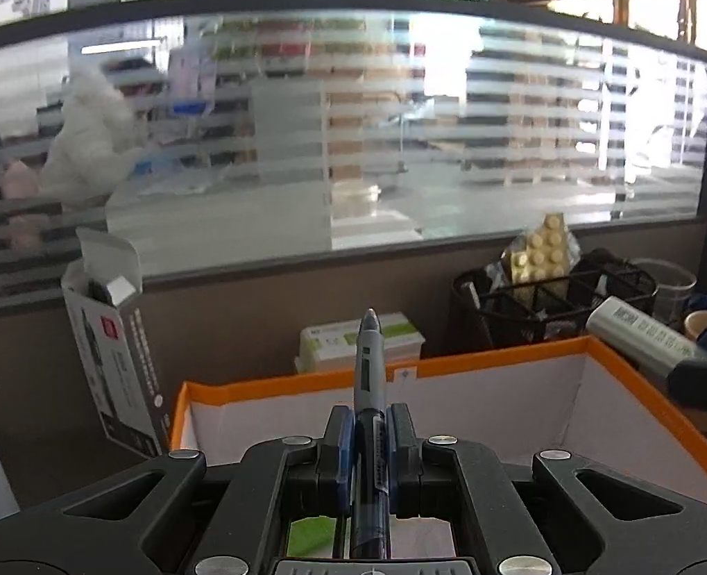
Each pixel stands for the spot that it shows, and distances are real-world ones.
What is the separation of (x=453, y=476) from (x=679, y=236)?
61.1 centimetres

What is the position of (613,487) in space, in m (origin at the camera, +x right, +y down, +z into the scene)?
(0.045, 0.035, 0.078)

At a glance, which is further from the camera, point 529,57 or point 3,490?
point 529,57

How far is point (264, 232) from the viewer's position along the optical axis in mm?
410

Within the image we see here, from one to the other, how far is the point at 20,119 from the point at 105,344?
0.18 m

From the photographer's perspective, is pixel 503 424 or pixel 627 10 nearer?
pixel 503 424

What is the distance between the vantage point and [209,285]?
0.41 meters

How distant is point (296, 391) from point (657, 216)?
0.48 m

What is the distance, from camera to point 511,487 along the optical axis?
0.256 feet

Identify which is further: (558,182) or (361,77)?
(558,182)

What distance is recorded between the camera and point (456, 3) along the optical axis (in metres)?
0.38

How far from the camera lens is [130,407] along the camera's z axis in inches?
14.22

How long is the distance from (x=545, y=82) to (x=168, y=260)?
1.205 feet

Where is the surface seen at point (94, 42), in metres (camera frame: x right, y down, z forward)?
(-0.189, -0.177, 0.311)

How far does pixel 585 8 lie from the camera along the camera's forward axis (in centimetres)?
423.8

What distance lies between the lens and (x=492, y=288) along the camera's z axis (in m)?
0.43

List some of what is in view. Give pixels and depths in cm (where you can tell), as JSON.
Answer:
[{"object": "open box", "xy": [617, 414], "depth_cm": 31.4}, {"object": "mesh organizer", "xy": [547, 298]}, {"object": "pen", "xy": [368, 403], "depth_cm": 12.9}, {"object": "orange-rimmed box", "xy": [512, 360], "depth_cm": 33.4}]

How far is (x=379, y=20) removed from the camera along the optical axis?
36.8 centimetres
